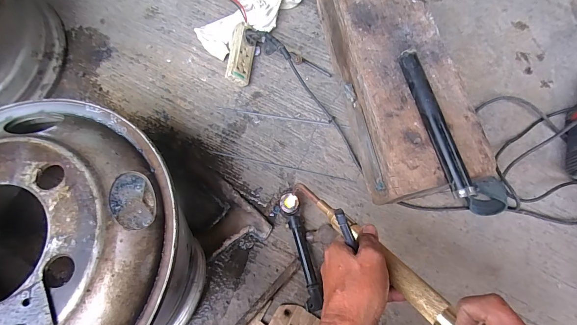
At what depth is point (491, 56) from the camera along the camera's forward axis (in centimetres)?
66.3

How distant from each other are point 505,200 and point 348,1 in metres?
0.45

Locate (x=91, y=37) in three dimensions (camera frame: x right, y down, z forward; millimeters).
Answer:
(-476, -304, 713)

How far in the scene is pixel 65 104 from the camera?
46.6 cm

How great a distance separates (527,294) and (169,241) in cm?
61.0

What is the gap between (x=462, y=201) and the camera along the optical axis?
56.3cm

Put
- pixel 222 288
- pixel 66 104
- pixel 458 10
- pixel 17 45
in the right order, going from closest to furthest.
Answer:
1. pixel 66 104
2. pixel 222 288
3. pixel 17 45
4. pixel 458 10

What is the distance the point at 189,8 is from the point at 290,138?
1.399ft

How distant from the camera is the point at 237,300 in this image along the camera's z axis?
1.741 ft

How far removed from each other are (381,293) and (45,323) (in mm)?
360

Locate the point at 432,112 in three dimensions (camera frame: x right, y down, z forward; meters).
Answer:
(0.208, -0.073, 0.424)

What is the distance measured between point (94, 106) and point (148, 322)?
327mm

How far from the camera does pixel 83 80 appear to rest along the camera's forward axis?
677mm

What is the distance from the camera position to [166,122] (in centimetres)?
63.5

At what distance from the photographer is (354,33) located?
0.50m

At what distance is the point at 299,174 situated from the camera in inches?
23.38

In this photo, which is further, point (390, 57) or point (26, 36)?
point (26, 36)

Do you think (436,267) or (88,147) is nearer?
(88,147)

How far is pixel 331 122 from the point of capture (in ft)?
2.04

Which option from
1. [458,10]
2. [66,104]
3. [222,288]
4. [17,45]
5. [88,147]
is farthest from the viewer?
[458,10]

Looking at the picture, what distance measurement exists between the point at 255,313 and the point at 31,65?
0.70m

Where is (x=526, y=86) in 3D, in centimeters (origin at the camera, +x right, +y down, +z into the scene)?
(51.9, -16.7, 64.3)

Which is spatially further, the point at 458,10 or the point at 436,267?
the point at 458,10
